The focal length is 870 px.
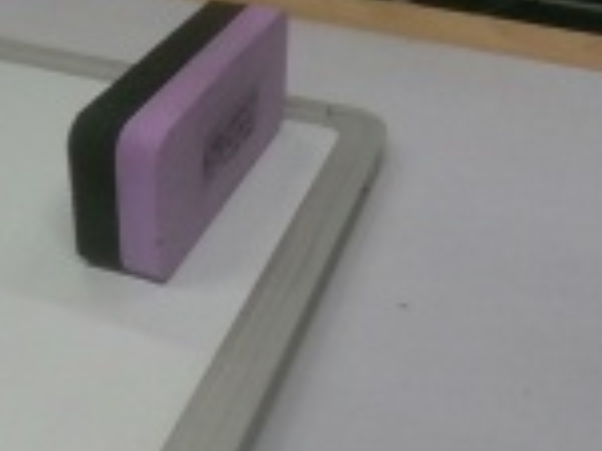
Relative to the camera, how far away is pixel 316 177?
1.007ft

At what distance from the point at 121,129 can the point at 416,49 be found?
9.30 inches

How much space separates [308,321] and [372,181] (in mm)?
84

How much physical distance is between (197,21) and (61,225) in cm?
8.3

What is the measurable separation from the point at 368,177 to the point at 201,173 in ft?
0.254

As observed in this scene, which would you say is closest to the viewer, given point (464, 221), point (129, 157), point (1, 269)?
point (129, 157)

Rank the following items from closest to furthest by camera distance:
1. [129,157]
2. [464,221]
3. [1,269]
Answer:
[129,157], [1,269], [464,221]

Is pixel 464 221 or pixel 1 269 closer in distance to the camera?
pixel 1 269

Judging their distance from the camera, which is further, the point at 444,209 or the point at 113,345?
the point at 444,209

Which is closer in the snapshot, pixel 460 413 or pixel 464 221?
pixel 460 413

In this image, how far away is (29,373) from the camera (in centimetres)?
22.4

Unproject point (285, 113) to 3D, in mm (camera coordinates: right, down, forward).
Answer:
(-7, -44, 342)

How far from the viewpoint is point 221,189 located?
0.930 feet

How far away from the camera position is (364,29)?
0.490 meters

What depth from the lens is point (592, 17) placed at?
1849 mm

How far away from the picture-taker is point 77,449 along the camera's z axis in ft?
0.679

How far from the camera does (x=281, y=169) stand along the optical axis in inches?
12.33

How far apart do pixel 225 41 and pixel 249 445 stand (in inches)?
5.13

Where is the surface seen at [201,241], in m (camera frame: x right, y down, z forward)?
(-0.033, 0.005, 0.276)

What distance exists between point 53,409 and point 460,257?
144 mm

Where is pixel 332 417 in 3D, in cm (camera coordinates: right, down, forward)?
(0.8, 5.0, 23.5)

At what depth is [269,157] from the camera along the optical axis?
0.319 m

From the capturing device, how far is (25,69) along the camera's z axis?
1.186 ft
